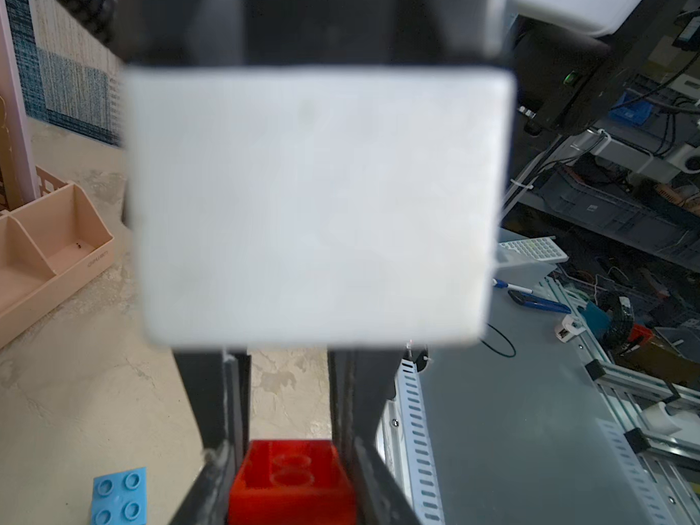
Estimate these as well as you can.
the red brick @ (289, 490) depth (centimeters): 8.2
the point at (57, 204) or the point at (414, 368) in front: point at (57, 204)
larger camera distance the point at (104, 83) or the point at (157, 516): point at (104, 83)
